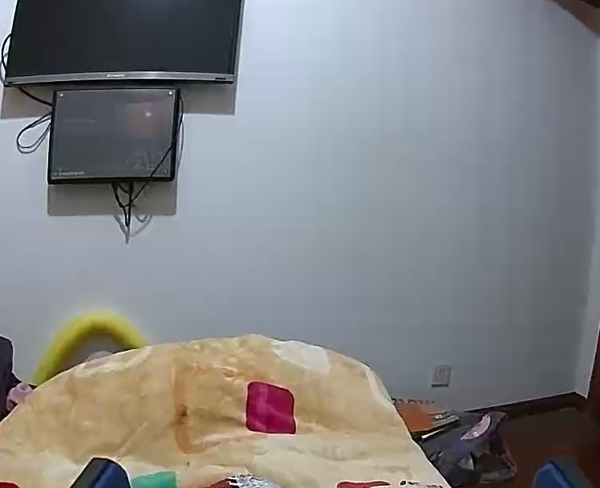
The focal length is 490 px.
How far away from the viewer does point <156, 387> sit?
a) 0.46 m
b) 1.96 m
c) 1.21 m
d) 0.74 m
d) 0.74 m
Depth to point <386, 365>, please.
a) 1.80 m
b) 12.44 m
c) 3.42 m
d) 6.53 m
a) 1.80 m
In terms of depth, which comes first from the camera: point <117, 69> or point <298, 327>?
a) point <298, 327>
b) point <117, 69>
b) point <117, 69>
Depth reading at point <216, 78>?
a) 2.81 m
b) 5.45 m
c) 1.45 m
c) 1.45 m
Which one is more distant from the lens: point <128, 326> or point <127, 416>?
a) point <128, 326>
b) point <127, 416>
a) point <128, 326>
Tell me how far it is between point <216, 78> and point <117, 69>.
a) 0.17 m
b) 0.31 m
b) 0.31 m
